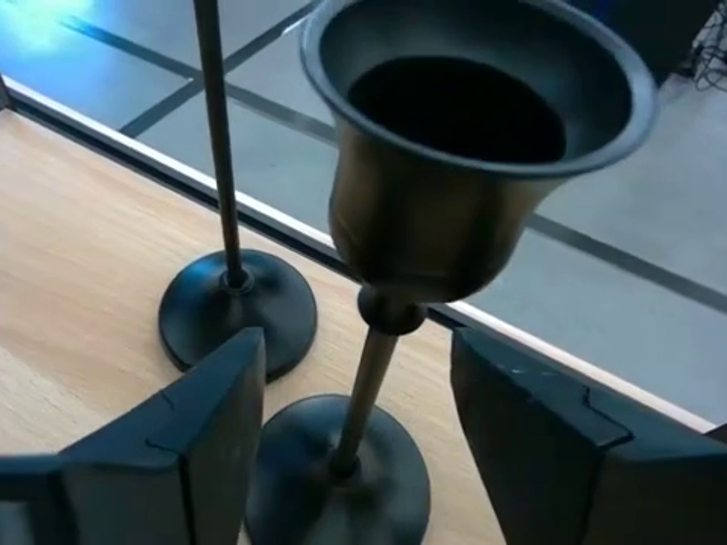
- the spot at column 597, row 209 range from camera: 1666 millimetres
- the spot at column 203, row 28 range from camera: 114 millimetres
- the spot at column 512, row 454 range from camera: 82 millimetres
- the spot at column 724, row 232 range from camera: 1681 millimetres
- the spot at column 423, row 430 range from camera: 201 millimetres
- the spot at column 609, row 235 range from camera: 1597 millimetres
- the spot at column 300, row 380 range from camera: 205 millimetres
- spatial distance the spot at column 512, row 454 to the spot at column 203, row 28: 112 millimetres
